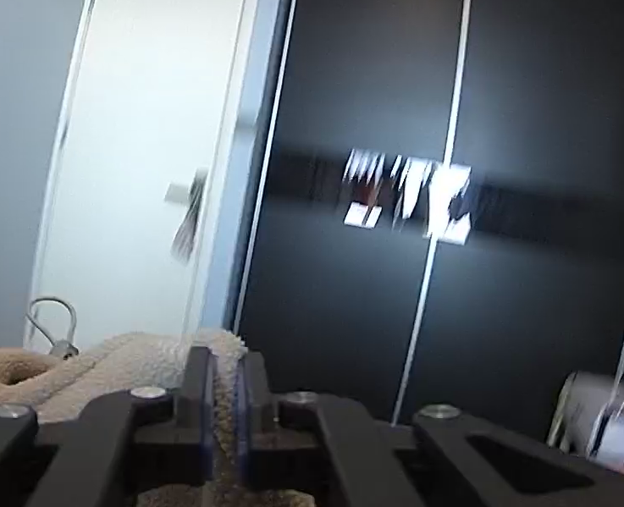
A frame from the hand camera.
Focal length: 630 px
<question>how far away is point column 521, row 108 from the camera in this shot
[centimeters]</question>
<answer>approximately 247.4 centimeters</answer>
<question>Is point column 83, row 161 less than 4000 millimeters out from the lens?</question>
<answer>yes</answer>
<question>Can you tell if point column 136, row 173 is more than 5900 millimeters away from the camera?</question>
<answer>no</answer>
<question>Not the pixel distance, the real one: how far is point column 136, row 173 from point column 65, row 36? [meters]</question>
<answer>approximately 0.740 meters</answer>
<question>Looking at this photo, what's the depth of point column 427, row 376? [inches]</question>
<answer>approximately 100.9 inches</answer>
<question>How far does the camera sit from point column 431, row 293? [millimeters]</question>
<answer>approximately 2565 millimeters</answer>
